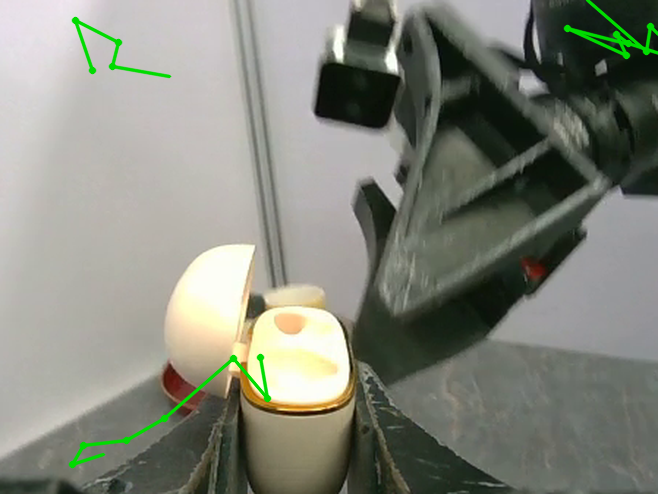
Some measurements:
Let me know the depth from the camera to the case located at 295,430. 4.2 inches
